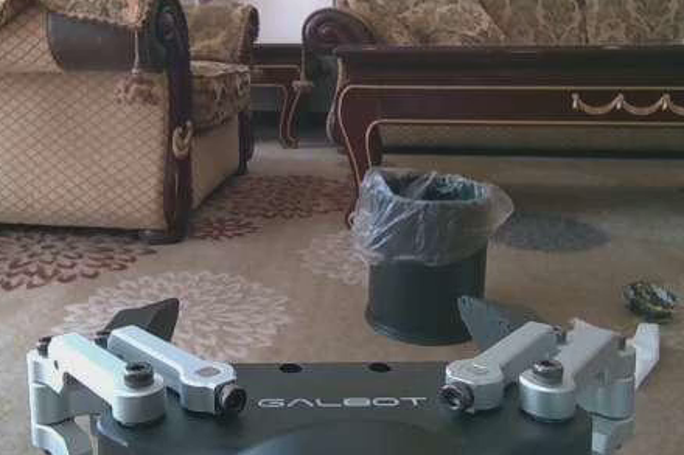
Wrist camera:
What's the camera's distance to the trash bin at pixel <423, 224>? I'd estimate 105.0 cm.
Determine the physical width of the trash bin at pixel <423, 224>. Around 24.9 cm across.
